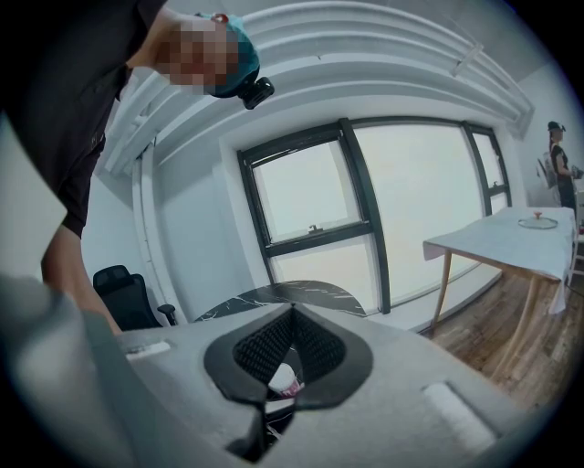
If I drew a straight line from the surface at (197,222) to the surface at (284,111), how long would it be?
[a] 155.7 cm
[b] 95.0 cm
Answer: [b]
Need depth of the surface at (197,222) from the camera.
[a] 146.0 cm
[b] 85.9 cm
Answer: [b]
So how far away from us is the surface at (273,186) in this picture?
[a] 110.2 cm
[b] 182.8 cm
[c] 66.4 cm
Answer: [a]
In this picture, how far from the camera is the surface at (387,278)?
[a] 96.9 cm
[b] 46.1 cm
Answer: [a]
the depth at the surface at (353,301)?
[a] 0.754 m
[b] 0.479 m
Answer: [b]
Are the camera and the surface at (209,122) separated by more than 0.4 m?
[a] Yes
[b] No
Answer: [a]
